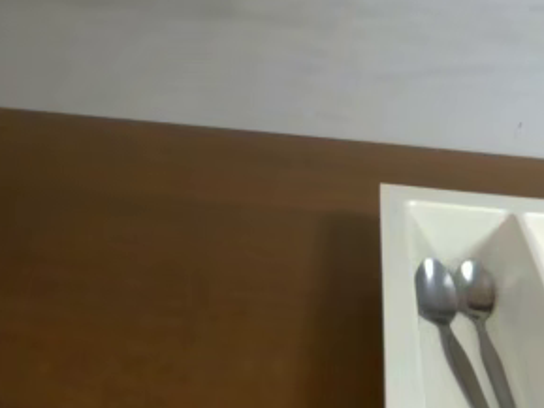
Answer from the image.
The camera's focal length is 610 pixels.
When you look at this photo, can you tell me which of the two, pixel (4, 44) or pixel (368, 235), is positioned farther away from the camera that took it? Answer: pixel (4, 44)
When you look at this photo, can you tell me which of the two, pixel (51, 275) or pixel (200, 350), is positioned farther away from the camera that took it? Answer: pixel (51, 275)
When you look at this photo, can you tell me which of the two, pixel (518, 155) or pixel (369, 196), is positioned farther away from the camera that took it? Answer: pixel (518, 155)
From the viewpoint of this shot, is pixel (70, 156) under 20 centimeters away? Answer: no
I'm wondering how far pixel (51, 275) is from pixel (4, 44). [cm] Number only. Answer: 33.3
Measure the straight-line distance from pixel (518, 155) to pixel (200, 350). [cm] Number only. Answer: 40.5
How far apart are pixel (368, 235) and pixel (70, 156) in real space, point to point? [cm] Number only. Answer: 28.9
